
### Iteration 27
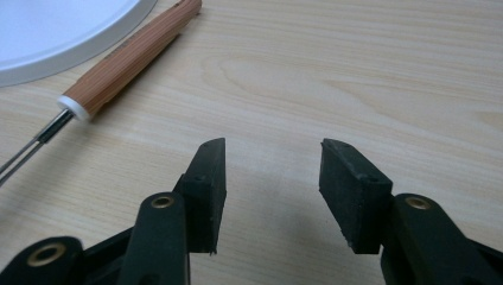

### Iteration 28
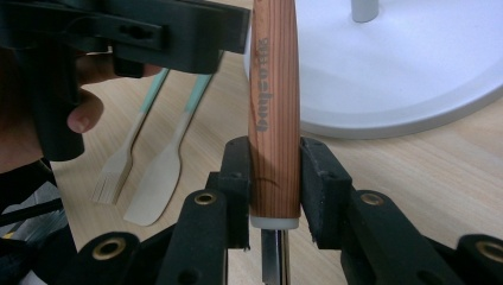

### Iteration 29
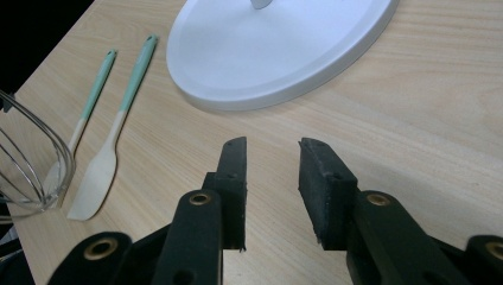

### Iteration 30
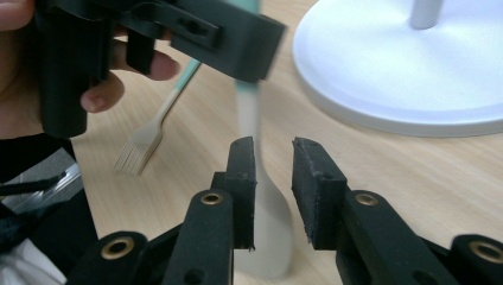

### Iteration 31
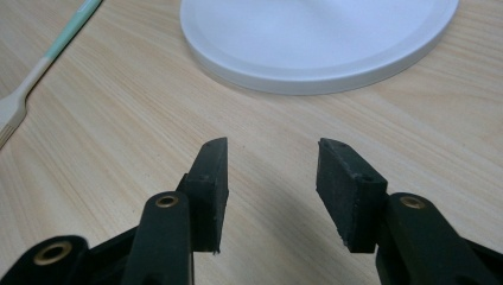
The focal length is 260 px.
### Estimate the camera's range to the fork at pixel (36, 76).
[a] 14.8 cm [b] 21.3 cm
b

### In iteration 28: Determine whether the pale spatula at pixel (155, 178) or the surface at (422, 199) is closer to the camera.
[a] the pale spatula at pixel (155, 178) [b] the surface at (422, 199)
b

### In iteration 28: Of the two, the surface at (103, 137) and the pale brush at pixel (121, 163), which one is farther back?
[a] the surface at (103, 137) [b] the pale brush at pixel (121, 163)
a

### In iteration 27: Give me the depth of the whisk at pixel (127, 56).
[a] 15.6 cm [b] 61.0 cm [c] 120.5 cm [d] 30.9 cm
a

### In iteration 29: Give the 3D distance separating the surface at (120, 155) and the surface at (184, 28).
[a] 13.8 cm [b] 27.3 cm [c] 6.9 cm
a

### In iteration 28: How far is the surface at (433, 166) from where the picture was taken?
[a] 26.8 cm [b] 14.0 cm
b

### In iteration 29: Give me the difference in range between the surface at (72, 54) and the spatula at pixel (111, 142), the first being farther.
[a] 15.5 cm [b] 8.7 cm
a

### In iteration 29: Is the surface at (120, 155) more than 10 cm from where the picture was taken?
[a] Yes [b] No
a

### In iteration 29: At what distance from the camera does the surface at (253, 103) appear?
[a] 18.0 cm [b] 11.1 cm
a

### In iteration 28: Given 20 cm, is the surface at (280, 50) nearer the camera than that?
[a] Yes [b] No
a

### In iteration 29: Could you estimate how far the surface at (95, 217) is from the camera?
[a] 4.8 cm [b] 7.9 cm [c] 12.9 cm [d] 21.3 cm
d

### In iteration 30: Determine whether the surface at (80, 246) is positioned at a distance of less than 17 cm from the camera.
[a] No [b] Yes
a

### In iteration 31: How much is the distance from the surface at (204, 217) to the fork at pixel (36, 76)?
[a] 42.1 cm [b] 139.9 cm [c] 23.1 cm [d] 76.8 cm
c

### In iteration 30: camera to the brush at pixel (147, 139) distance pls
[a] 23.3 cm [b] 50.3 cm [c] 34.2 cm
a

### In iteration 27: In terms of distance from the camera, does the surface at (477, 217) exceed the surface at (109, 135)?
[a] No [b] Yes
a

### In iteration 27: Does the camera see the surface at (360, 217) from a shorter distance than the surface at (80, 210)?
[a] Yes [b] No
a

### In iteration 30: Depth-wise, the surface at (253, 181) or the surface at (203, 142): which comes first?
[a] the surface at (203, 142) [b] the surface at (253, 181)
b

